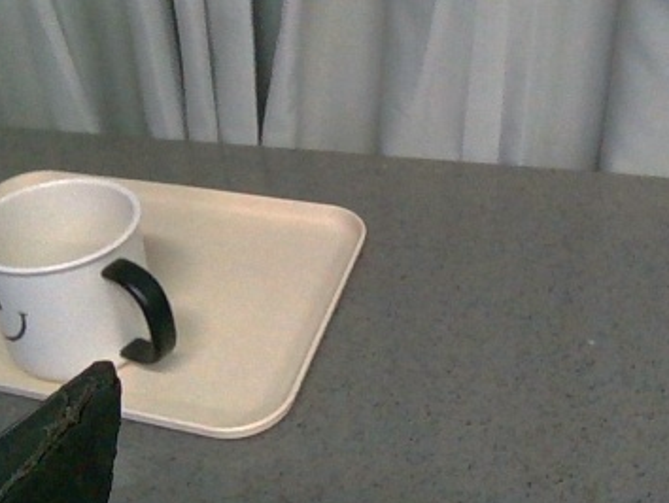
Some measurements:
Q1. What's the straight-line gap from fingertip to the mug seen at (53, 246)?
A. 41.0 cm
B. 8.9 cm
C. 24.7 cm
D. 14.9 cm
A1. A.

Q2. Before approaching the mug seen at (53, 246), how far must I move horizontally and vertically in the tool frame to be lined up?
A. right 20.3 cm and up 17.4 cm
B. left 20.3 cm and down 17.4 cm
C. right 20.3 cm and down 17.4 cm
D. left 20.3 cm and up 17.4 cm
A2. B.

